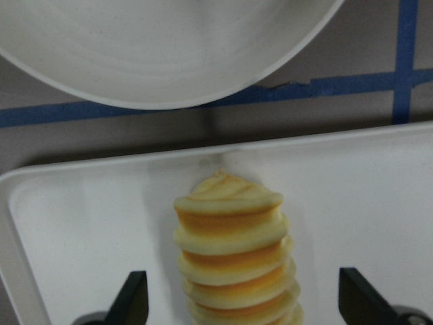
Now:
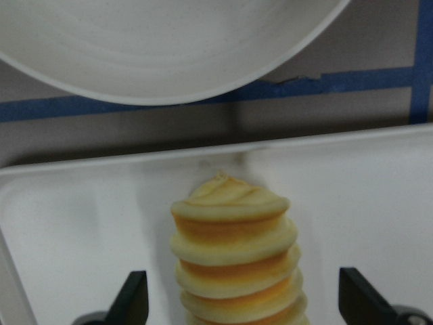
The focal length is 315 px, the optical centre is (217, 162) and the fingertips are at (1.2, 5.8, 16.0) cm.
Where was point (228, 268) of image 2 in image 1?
[226, 257]
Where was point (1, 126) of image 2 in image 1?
[16, 129]
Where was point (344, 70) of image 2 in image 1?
[331, 75]
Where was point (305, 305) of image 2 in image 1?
[298, 293]
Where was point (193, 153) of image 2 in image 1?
[193, 153]
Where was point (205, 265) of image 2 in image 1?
[205, 255]
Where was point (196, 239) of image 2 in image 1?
[197, 231]
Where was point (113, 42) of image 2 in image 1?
[121, 52]
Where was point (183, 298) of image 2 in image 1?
[184, 286]
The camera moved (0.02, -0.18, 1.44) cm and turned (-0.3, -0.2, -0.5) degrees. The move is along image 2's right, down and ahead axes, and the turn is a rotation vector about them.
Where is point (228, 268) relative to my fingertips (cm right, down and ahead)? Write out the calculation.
Match in image 1: (226, 257)
Lens distortion: small
Corrected for the turn = (226, 257) rotated by (0.3, 0.2, 0.5) degrees = (226, 255)
Disparity in y = 255 - 268 = -13 px
Pixels from centre = 255 - 162 = 93 px
Depth = (focal length · move down - pixels from centre · move ahead) / disparity = (315 · (-0.18) - 93 · 1.44) / (-13) = (-56.7 - 133.92) / (-13) = -190.62 / (-13) = 14.7 cm
Right of the camera = (x - centre x) · depth / focal length = (228 - 217) · 14.7 / 315 = 0.5 cm
Down from the camera = (y - centre y) · depth / focal length = (268 - 162) · 14.7 / 315 = 4.9 cm
From the fingertips = (right, down, depth) - fingertips = (0.5, 4.9, 14.7) - (1.2, 5.8, 16.0) = (-0.7, -0.9, -1.3) cm
Between the fingers? yes
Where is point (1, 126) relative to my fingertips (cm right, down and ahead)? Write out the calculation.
Match in image 1: (16, 129)
Lens distortion: small
Corrected for the turn = (16, 129) rotated by (0.3, 0.2, 0.5) degrees = (18, 126)
Disparity in x = 18 - 1 = 17 px
Pixels from centre = 18 - 217 = -199 px
Depth = (focal length · move right - pixels from centre · move ahead) / disparity = (315 · 0.02 - (-199) · 1.44) / 17 = (6.3 - (-286.56)) / 17 = 292.86 / 17 = 17.2 cm
Right of the camera = (x - centre x) · depth / focal length = (1 - 217) · 17.2 / 315 = -11.8 cm
Down from the camera = (y - centre y) · depth / focal length = (126 - 162) · 17.2 / 315 = -2.0 cm
From the fingertips = (right, down, depth) - fingertips = (-11.8, -2.0, 17.2) - (1.2, 5.8, 16.0) = (-13.0, -7.8, 1.2) cm
Between the fingers? no
